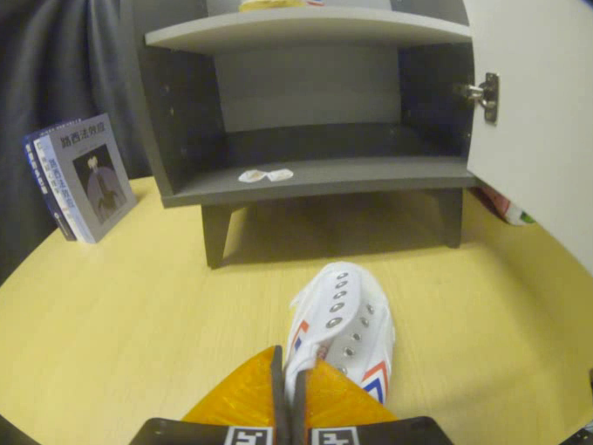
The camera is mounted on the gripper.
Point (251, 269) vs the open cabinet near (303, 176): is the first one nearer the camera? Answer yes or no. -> No.
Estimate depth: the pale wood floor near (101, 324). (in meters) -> Around 0.27 m.
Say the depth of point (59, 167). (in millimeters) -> Around 329 mm.
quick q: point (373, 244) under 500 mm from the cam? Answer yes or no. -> Yes.
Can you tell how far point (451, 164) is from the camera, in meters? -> Around 0.30 m.
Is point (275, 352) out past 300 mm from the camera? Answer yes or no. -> No.
